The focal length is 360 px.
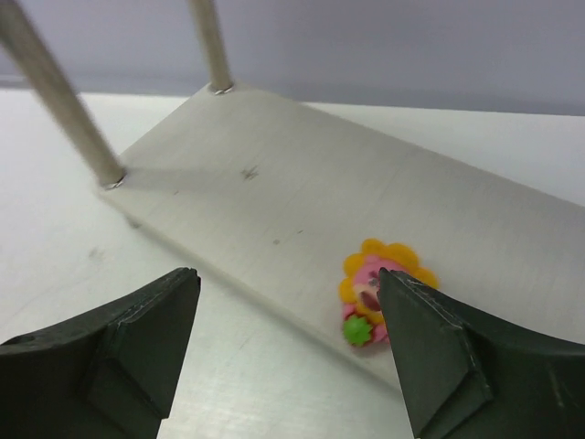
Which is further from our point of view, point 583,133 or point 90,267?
point 583,133

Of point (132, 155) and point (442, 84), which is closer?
point (132, 155)

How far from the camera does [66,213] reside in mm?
402

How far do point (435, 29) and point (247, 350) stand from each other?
0.390 meters

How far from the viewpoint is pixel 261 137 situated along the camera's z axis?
0.355 m

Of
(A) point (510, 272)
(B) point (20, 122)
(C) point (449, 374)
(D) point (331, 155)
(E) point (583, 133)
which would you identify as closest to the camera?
(C) point (449, 374)

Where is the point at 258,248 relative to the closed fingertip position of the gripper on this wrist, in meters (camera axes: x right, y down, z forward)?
(-0.022, 0.005, 0.133)

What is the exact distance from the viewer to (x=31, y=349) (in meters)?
0.062

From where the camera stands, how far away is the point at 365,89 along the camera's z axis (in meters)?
0.471

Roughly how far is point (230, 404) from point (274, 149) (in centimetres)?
22.3

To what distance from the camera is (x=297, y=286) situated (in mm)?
261

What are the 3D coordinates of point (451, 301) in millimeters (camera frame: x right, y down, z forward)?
(47, 24, 104)

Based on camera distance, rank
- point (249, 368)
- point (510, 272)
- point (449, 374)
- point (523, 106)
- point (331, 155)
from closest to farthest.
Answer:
point (449, 374), point (510, 272), point (249, 368), point (331, 155), point (523, 106)

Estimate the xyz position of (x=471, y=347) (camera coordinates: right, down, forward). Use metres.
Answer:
(0.039, 0.028, 0.077)

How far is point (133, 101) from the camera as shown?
0.515 metres

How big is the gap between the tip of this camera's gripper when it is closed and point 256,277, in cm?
12.3

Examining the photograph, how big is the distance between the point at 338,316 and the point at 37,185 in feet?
1.316

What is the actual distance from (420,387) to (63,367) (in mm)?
94

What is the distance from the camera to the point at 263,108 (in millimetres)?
382

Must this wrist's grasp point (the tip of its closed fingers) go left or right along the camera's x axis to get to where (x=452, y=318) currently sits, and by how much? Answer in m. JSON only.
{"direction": "right", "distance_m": 0.044}

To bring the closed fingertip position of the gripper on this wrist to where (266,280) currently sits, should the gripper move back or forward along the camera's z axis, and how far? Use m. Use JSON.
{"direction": "forward", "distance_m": 0.116}

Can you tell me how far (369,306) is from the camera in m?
0.209

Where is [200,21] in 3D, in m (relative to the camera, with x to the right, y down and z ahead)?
(-0.086, -0.189, 0.342)

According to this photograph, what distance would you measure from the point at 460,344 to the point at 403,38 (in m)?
0.417

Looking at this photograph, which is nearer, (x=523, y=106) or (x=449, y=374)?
(x=449, y=374)

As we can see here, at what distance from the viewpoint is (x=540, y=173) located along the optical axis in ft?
1.248

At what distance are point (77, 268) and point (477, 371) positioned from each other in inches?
15.03
